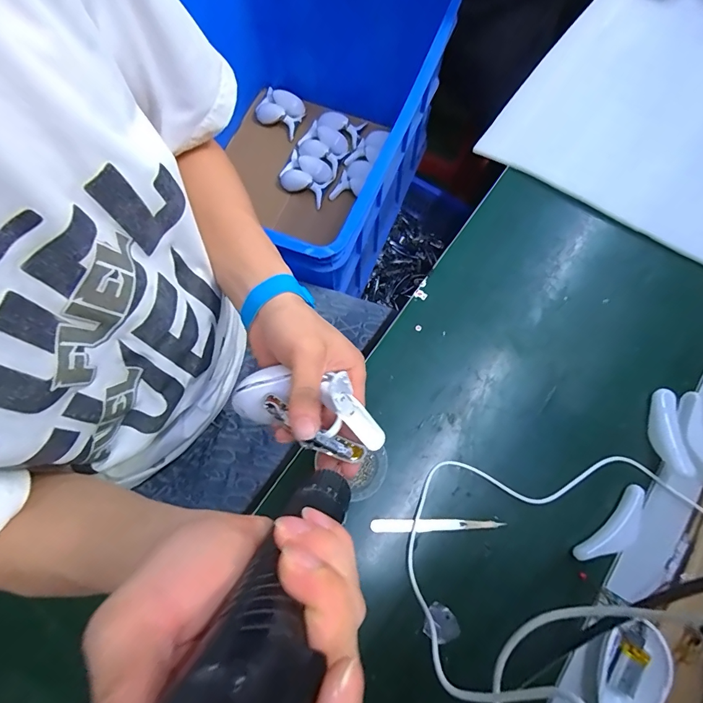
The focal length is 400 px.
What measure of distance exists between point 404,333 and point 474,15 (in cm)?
81.4

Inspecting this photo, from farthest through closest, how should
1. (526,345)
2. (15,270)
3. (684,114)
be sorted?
(684,114), (526,345), (15,270)

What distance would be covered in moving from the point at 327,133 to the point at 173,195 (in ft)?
2.559

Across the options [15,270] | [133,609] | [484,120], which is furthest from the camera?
[484,120]

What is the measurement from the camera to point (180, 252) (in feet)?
1.069

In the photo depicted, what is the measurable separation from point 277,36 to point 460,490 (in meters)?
1.020

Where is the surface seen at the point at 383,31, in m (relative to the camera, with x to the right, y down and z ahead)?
(0.063, -0.632, 0.795)

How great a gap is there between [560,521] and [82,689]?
115.1 cm

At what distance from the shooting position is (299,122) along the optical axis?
0.986 meters

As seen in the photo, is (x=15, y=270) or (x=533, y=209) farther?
(x=533, y=209)

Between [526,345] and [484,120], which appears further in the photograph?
[484,120]

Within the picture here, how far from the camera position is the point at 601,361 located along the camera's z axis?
0.440 meters

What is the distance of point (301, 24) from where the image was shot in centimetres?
86.4

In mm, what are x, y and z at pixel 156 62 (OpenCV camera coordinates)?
(-147, -219, 305)

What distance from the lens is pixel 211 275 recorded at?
37.0 centimetres

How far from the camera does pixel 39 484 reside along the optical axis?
0.303 metres

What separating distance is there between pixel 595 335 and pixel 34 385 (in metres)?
0.506

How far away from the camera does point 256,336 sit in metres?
0.332

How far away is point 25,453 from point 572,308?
0.512 m

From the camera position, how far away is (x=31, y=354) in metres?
0.232

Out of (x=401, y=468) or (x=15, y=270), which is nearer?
(x=15, y=270)

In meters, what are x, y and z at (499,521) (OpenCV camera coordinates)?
(0.141, 0.162, 0.384)

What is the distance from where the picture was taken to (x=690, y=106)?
0.552 metres
